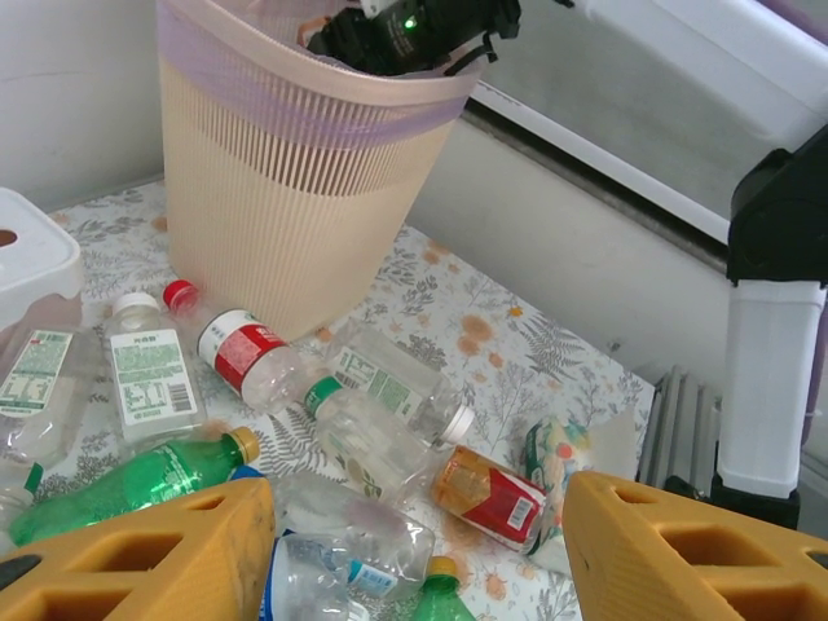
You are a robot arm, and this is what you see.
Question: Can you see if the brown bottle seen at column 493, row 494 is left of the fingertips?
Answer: no

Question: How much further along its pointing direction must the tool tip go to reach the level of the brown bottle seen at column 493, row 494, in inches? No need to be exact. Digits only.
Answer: 10

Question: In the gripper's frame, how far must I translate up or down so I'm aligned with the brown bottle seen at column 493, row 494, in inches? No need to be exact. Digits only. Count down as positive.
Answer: 10

